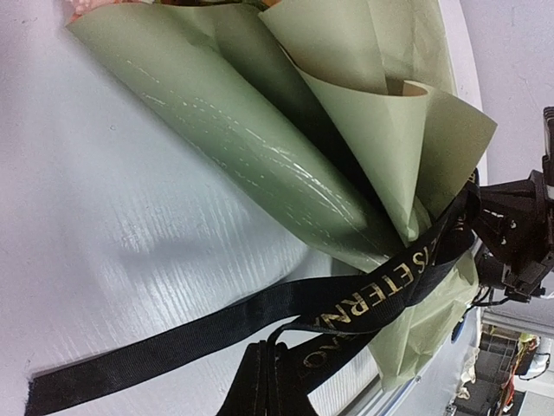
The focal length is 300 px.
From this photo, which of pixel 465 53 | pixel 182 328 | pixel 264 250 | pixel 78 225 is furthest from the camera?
pixel 465 53

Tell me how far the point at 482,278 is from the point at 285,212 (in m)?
0.517

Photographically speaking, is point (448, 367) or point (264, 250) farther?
point (448, 367)

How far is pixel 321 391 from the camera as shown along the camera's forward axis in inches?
8.70

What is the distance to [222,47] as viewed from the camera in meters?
0.111

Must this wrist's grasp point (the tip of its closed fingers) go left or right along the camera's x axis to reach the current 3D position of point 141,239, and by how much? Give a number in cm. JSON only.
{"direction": "left", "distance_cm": 5.9}

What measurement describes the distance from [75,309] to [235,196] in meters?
0.099

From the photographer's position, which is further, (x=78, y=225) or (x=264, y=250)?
(x=264, y=250)

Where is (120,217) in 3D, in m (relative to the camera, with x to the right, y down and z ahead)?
(-0.066, 0.006, 0.120)

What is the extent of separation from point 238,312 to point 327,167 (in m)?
0.094

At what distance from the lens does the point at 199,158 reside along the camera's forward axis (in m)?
0.141

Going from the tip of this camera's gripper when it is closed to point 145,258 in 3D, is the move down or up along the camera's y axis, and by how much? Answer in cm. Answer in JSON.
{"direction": "up", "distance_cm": 2.6}

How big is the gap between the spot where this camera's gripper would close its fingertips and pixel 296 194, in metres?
0.067

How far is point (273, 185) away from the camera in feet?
0.422

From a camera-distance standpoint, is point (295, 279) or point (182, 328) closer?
point (182, 328)

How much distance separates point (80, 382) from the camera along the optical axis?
10.7 centimetres

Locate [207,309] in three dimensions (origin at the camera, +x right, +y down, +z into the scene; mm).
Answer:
(-34, 58, 150)

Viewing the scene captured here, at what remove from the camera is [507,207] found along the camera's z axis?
0.184m

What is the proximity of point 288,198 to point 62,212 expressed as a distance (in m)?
0.101

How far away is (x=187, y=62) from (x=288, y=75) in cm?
4.3

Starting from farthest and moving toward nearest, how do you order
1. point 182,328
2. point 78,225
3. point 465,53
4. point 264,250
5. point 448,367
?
point 448,367 → point 465,53 → point 264,250 → point 182,328 → point 78,225

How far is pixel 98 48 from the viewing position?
0.094 m

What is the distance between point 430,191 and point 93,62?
0.616 ft

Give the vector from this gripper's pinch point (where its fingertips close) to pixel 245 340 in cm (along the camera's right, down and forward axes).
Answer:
(-1.5, 3.2, 7.3)

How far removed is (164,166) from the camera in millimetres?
131

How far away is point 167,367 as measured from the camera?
13.6cm

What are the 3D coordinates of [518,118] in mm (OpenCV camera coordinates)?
(535, -181, 458)
